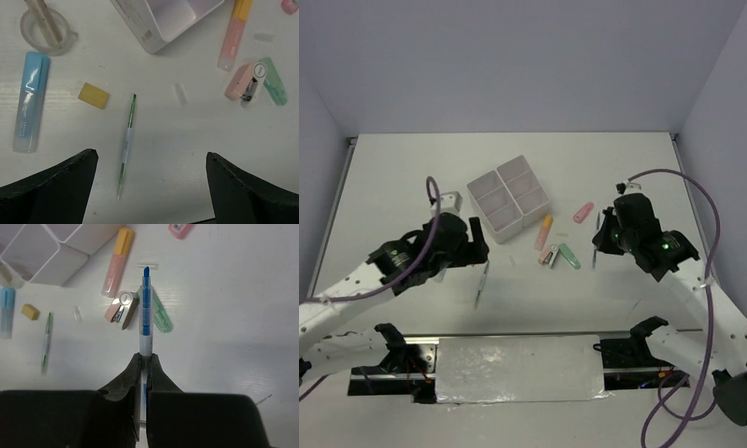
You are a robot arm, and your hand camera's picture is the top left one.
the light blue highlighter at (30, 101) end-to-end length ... 119 millimeters
